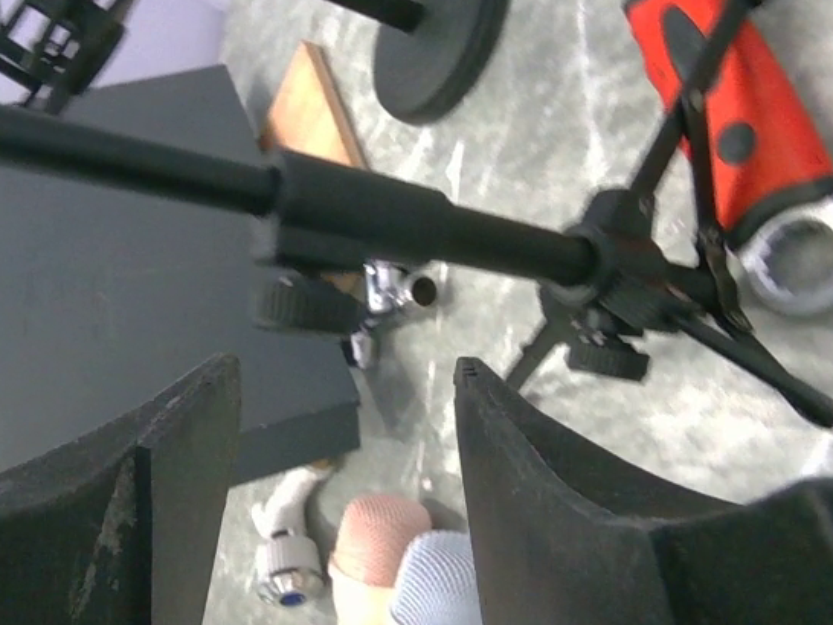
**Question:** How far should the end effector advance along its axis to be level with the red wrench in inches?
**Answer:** 2.4

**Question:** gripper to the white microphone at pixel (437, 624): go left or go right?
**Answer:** right

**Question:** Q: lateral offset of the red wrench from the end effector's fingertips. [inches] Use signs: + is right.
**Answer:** +4.8

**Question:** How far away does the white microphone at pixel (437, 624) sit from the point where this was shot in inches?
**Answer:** 9.6

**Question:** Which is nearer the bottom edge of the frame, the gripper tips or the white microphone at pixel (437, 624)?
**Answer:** the white microphone at pixel (437, 624)

